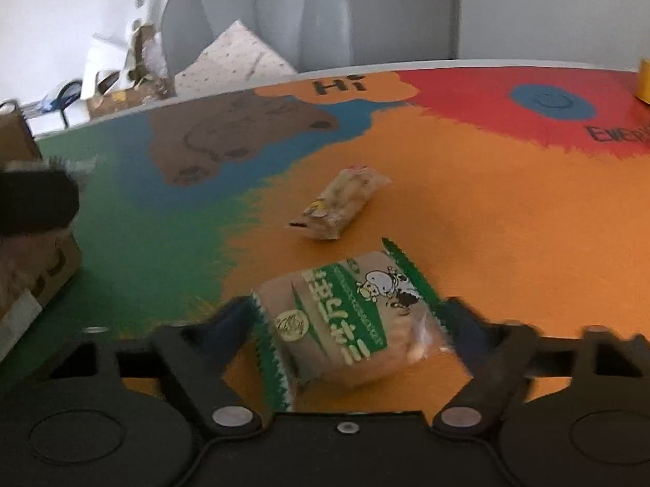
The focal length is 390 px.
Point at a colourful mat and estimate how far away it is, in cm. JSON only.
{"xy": [519, 207], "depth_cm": 22.2}
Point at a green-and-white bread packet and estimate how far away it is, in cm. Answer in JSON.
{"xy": [353, 316], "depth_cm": 14.1}
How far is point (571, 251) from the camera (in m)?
0.190
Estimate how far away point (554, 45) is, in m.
1.073
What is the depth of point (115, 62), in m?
1.373
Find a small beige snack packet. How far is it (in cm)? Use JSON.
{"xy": [342, 204], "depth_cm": 20.8}
